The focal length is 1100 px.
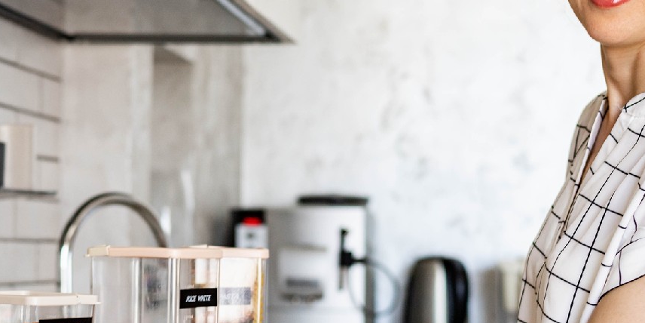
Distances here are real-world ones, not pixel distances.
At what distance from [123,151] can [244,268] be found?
3.70 ft

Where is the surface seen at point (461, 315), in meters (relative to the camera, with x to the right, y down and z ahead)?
(0.37, 0.41, 2.98)

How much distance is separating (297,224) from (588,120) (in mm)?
1674

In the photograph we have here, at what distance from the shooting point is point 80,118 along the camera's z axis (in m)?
2.15

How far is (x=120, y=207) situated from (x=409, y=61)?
123cm

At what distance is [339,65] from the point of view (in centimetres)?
327

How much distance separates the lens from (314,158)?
10.7 ft

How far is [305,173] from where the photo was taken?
3.28 meters

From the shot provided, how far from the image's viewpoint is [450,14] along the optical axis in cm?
324

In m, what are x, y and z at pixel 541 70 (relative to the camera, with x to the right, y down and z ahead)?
(0.64, -0.26, 3.20)

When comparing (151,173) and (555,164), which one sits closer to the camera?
(151,173)

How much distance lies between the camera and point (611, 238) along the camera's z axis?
0.93m

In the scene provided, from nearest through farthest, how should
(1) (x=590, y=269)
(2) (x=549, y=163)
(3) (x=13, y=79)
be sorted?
(1) (x=590, y=269) → (3) (x=13, y=79) → (2) (x=549, y=163)

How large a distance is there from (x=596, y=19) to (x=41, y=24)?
3.89 ft

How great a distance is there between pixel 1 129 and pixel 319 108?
1702 millimetres

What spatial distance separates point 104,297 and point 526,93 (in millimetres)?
2322

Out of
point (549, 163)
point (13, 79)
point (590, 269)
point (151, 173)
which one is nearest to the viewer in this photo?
point (590, 269)

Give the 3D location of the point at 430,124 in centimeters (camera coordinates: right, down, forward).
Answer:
(32, -11, 323)

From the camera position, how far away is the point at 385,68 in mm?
3253

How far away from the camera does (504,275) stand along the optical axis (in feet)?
9.76

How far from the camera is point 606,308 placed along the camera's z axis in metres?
0.88

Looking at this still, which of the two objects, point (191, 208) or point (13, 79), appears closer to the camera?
point (13, 79)

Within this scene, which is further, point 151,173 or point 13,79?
point 151,173
